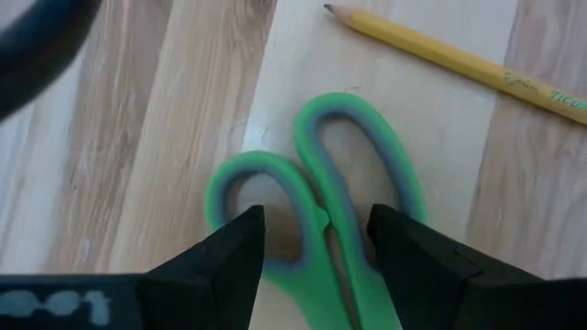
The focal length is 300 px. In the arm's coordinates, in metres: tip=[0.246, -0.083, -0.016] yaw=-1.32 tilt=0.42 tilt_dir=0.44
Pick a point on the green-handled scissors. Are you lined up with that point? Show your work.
Green-handled scissors: at (339, 204)
Spot straight below the gripper: (323, 219)
Error right in the picture ≈ 0.007 m
Error up in the picture ≈ 0.006 m
Picture right, in the arm's axes = (cos(yaw), sin(yaw)) = (cos(-1.32), sin(-1.32)) = (0.248, -0.969)
Picture up, in the arm's axes = (-sin(yaw), cos(yaw)) = (0.969, 0.248)
Move = error right × picture right + error up × picture up = 0.007 × (0.248, -0.969) + 0.006 × (0.969, 0.248) = (0.008, -0.005) m
Goal = tip + move = (0.246, -0.083) + (0.008, -0.005) = (0.254, -0.088) m
Distance to move = √(0.008² + (-0.005)²) = 0.009 m
Lined up (within 0.02 m)? 0.009 < 0.02, so yes
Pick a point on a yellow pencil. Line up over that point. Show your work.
Yellow pencil: at (450, 60)
Spot straight below the gripper: (323, 219)
Error right in the picture ≈ 0.045 m
Error up in the picture ≈ 0.056 m
Picture right, in the arm's axes = (cos(yaw), sin(yaw)) = (cos(-1.32), sin(-1.32)) = (0.248, -0.969)
Picture up, in the arm's axes = (-sin(yaw), cos(yaw)) = (0.969, 0.248)
Move = error right × picture right + error up × picture up = 0.045 × (0.248, -0.969) + 0.056 × (0.969, 0.248) = (0.065, -0.030) m
Goal = tip + move = (0.246, -0.083) + (0.065, -0.030) = (0.311, -0.113) m
Distance to move = √(0.065² + (-0.030)²) = 0.072 m
Lined up before the move (within 0.02 m)? 0.072 ≥ 0.02, so no
